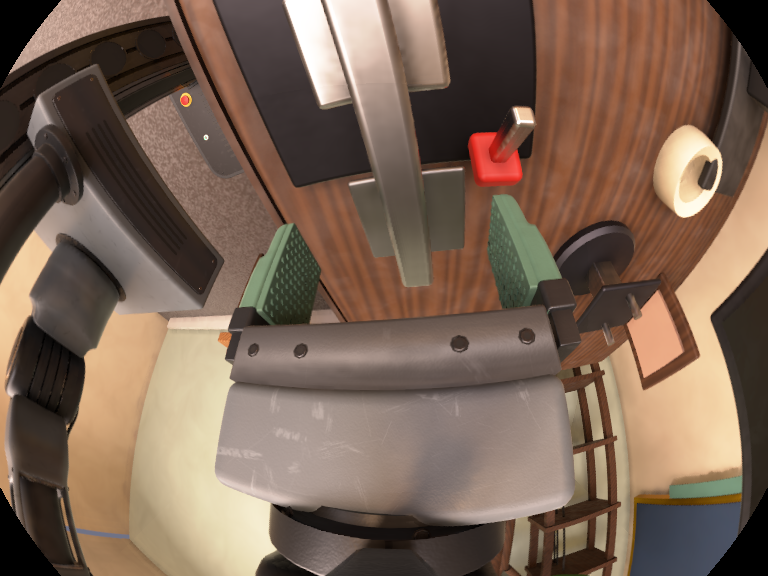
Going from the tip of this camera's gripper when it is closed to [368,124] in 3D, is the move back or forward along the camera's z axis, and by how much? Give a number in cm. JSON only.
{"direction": "back", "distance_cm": 6.5}

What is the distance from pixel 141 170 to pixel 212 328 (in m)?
2.40

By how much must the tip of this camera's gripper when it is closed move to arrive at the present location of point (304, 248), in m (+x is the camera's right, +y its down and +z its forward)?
(-0.048, 0.006, 0.003)

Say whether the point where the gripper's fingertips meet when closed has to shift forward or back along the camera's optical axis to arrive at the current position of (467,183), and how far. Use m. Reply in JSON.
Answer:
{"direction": "forward", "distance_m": 0.098}

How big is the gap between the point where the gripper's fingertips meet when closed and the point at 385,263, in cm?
19.7

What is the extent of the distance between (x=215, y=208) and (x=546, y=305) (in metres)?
1.48

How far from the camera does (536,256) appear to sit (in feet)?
0.26

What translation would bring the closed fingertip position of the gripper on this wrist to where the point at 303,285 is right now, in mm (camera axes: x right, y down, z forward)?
(-46, 25, -2)

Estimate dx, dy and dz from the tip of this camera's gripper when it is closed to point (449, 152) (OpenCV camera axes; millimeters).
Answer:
(48, -84, 59)

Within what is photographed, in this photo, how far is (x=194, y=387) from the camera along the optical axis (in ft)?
5.75

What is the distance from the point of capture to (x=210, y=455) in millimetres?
1370

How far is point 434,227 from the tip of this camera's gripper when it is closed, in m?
0.03

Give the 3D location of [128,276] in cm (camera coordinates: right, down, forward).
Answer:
(-31.2, -1.4, 20.9)

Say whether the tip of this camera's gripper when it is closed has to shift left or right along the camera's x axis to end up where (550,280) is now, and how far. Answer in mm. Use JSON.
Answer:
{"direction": "right", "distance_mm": 47}

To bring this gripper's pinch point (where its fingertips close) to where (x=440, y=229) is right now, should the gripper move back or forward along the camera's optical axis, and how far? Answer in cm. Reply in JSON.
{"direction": "forward", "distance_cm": 1.9}

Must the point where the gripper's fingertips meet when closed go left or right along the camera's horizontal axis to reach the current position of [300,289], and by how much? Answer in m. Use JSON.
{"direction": "left", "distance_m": 0.047}

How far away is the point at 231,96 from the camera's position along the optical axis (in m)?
0.15

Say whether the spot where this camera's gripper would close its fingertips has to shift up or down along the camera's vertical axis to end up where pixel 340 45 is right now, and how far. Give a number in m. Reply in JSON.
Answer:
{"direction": "up", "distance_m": 0.034}

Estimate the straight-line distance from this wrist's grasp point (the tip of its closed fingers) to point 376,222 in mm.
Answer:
22

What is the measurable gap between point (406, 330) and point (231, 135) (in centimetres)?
24.2
